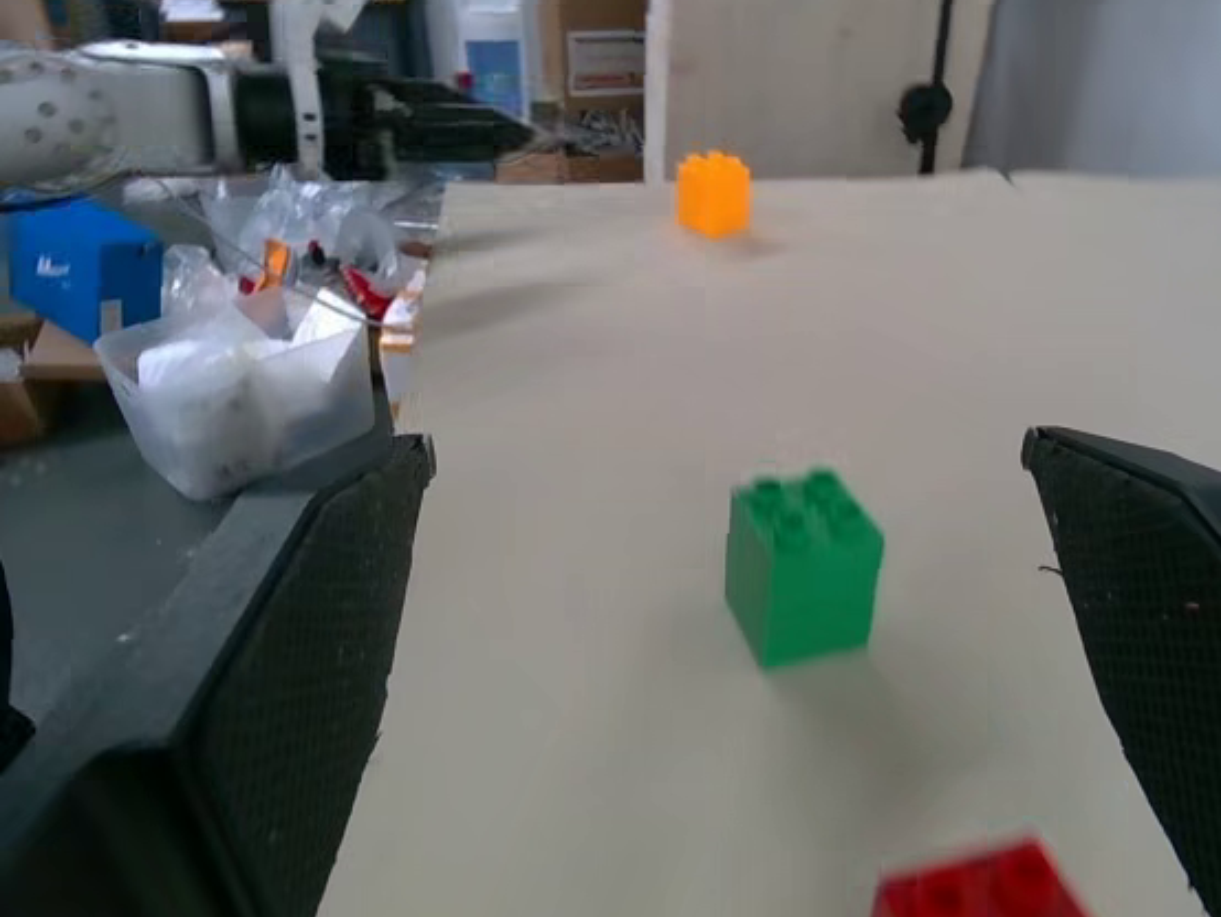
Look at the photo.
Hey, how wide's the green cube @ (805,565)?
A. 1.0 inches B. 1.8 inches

B

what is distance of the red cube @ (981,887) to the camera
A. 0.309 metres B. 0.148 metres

B

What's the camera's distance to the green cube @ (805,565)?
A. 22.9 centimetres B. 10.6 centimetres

A

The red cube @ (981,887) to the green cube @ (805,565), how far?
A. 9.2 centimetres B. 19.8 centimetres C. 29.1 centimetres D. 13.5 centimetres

A

